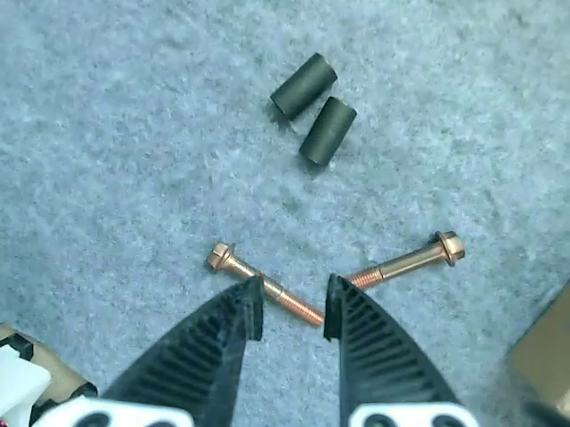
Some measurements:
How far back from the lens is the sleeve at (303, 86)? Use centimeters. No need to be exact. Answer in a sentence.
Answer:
The sleeve at (303, 86) has a depth from the camera of 21 centimeters.
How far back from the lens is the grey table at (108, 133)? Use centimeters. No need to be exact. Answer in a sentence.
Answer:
The grey table at (108, 133) has a depth from the camera of 23 centimeters.
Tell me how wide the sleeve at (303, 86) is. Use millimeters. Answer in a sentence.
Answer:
The width across the sleeve at (303, 86) works out to 17 millimeters.
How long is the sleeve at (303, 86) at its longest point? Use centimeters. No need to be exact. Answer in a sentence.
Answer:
The actual length of the sleeve at (303, 86) is close to 3 centimeters.
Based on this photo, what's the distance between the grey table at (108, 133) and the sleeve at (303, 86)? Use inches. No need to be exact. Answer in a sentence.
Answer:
The distance separating the grey table at (108, 133) and the sleeve at (303, 86) is roughly 5 inches.
